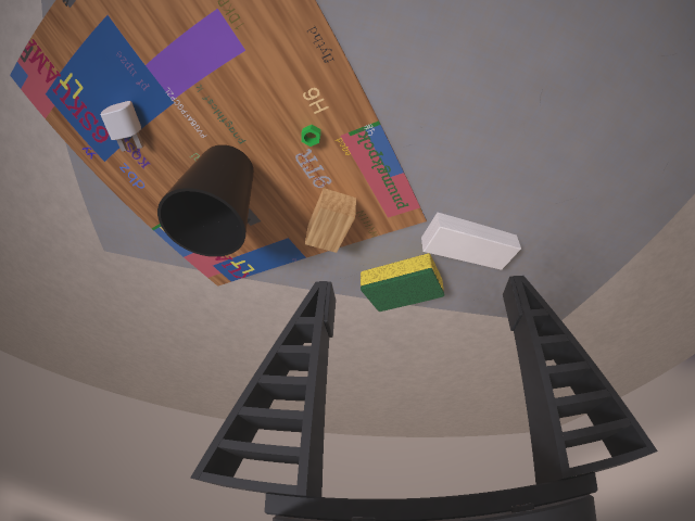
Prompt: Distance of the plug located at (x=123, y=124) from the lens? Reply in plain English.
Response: From where the picture was taken, the plug located at (x=123, y=124) is about 270 mm away.

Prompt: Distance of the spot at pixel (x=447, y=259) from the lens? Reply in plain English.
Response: From where the picture was taken, the spot at pixel (x=447, y=259) is about 431 mm away.

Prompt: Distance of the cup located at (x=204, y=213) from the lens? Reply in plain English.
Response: From where the picture was taken, the cup located at (x=204, y=213) is about 331 mm away.

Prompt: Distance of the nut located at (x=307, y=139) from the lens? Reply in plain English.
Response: From where the picture was taken, the nut located at (x=307, y=139) is about 302 mm away.

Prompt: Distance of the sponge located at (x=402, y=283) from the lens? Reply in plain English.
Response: From where the picture was taken, the sponge located at (x=402, y=283) is about 424 mm away.

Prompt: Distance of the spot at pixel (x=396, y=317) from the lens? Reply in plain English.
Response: From where the picture was taken, the spot at pixel (x=396, y=317) is about 1860 mm away.

